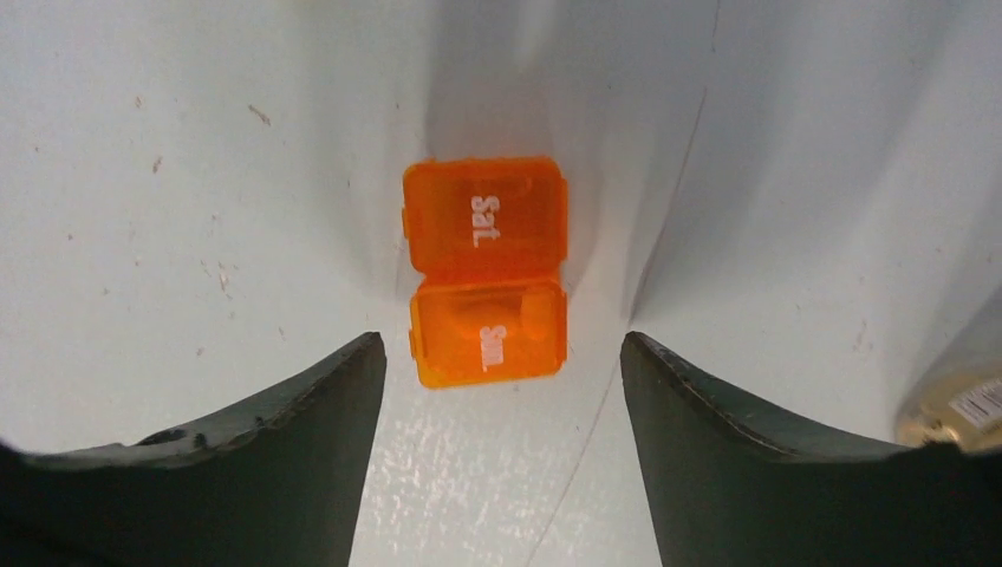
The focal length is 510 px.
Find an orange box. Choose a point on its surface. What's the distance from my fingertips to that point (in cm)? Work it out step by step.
Where the fingertips would meet: pixel (503, 344), depth: about 14.9 cm
Orange box: pixel (485, 206), depth: about 12.4 cm
Ahead = object depth - fingertip depth = 12.4 - 14.9 = -2.5 cm
Right of the fingertips: about -0.4 cm
Down from the fingertips: about -3.6 cm
Straight-line distance = sqrt(ahead^2 + right^2 + down^2) = sqrt((-2.5)^2 + (-0.4)^2 + (-3.6)^2) = 4.4 cm
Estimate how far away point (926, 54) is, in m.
0.125
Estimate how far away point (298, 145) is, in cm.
14.5
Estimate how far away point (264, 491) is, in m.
0.076
